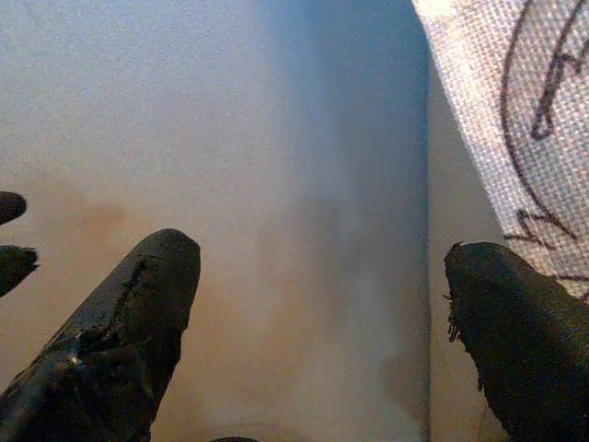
pixel (574, 255) range from camera: 11.3 cm.
nearer to lens (pixel (255, 178) / pixel (91, 296)): Pixel (91, 296).
depth to pixel (494, 77): 11.5 cm.
camera depth of pixel (127, 323): 6.5 cm.
Euclidean pixel (574, 255)–pixel (529, 390): 6.4 cm.
